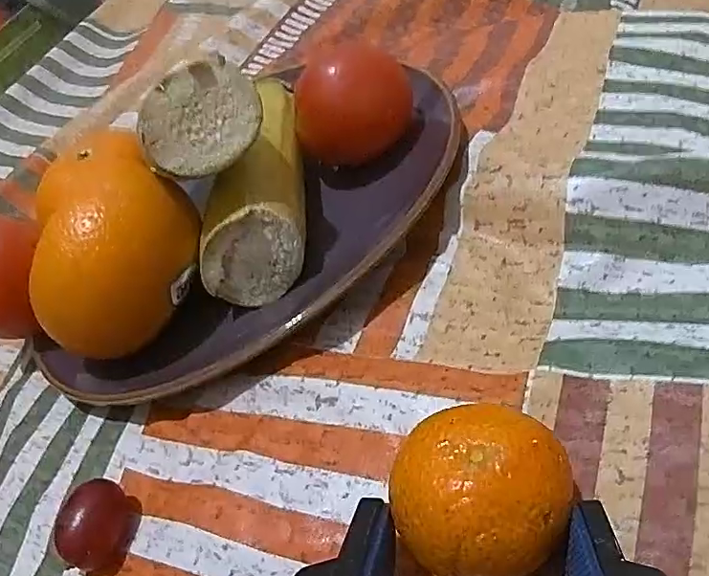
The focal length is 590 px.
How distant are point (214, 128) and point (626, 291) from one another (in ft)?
0.424

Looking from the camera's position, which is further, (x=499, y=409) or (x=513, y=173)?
(x=513, y=173)

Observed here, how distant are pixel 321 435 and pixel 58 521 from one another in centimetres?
8.1

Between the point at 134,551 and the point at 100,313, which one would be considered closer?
the point at 134,551

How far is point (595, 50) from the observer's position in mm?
241

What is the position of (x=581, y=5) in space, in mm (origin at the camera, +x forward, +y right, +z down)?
(326, 132, -185)

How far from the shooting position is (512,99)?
232 mm

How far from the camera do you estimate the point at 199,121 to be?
16.1 centimetres

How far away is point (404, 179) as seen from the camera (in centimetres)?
20.0

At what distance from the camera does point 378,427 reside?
5.74 inches

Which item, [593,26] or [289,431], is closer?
[289,431]

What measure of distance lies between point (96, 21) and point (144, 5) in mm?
48

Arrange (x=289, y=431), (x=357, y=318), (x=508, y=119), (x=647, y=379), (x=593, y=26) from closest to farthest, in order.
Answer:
(x=647, y=379), (x=289, y=431), (x=357, y=318), (x=508, y=119), (x=593, y=26)

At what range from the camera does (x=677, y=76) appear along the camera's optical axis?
0.215 m

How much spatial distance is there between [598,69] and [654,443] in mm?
174

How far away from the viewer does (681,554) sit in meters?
0.101

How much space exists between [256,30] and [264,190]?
0.742 ft

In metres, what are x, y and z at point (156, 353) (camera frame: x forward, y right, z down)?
(0.193, -0.068, 0.020)

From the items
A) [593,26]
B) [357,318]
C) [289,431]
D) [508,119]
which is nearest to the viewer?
[289,431]

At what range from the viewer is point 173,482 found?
0.158 m

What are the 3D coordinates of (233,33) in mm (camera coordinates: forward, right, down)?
(352, -83, -164)

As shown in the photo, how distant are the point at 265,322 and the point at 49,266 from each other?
0.248ft

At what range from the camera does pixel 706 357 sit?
13.1cm
